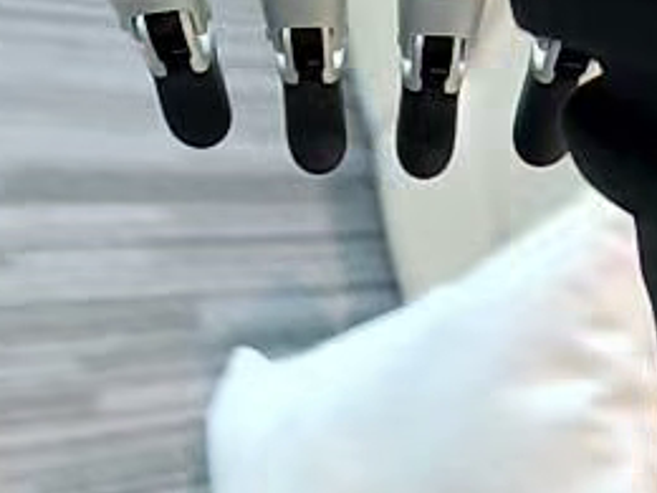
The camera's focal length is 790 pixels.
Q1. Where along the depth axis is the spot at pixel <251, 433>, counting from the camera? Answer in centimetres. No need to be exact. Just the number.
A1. 60

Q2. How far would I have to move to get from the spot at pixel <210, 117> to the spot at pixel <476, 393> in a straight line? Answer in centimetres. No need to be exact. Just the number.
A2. 27

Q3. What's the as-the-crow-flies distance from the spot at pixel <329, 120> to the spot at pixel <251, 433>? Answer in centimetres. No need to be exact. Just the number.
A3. 45

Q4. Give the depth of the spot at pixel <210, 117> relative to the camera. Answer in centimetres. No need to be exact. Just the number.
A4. 18

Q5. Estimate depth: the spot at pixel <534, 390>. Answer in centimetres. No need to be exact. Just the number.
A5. 39

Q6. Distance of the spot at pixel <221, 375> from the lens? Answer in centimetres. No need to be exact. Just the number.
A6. 67

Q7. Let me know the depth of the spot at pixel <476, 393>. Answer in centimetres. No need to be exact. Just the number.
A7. 41

